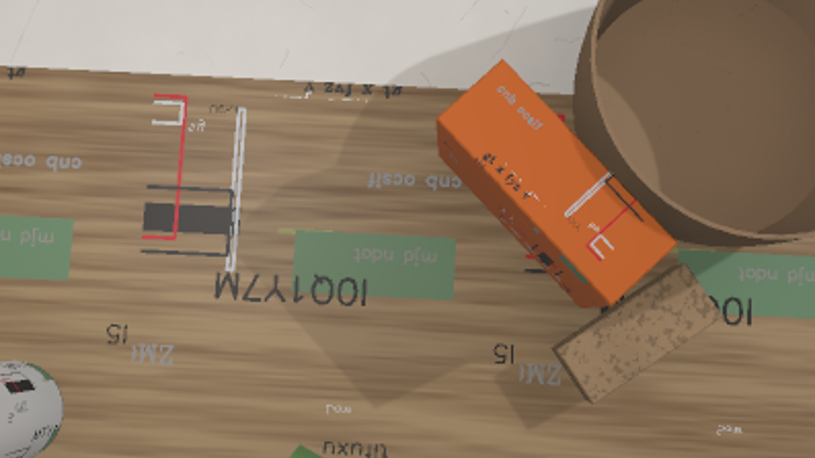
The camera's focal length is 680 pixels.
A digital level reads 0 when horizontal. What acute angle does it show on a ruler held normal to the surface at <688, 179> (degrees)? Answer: 90
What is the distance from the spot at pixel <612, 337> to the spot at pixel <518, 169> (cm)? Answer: 10.5
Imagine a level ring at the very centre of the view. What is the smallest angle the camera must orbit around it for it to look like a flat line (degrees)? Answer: 82
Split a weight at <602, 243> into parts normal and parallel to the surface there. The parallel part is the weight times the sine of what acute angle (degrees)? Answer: 0
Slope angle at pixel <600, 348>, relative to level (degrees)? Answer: 0
